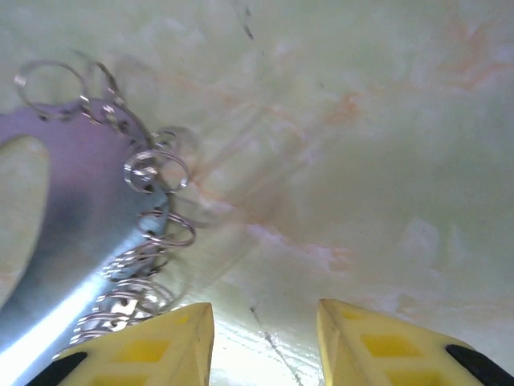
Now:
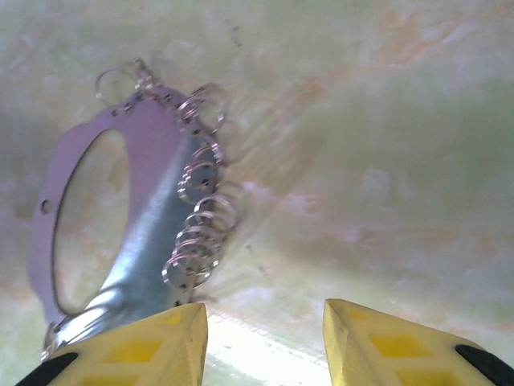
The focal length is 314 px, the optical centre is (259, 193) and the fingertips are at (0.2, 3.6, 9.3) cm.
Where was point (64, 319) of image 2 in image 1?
out of view
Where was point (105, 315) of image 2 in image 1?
out of view
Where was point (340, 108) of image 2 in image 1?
[383, 138]
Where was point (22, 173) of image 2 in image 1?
out of view
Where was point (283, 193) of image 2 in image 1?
[302, 243]
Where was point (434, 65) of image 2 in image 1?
[505, 95]
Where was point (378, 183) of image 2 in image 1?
[425, 240]
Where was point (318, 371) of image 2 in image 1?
out of view
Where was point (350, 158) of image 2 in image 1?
[391, 204]
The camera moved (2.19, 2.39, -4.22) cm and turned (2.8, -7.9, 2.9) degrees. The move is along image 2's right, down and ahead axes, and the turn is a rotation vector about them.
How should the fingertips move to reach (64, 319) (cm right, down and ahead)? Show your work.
Same point in image 1: out of view, so can't triangulate
Depth: about 18.9 cm
Right of the camera: about -11.9 cm
Down from the camera: about 7.7 cm
Offset = (right, down, depth) - fingertips = (-11.9, 7.7, 18.9) - (0.2, 3.6, 9.3) = (-12.1, 4.1, 9.6) cm
Between the fingers? no
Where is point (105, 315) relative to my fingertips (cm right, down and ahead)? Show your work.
Same point in image 1: out of view, so can't triangulate
Depth: about 18.2 cm
Right of the camera = (x - centre x) * depth / focal length = (105 - 259) * 18.2 / 314 = -8.9 cm
Down from the camera = (y - centre y) * depth / focal length = (315 - 193) * 18.2 / 314 = 7.1 cm
Offset = (right, down, depth) - fingertips = (-8.9, 7.1, 18.2) - (0.2, 3.6, 9.3) = (-9.1, 3.5, 8.9) cm
Between the fingers? no
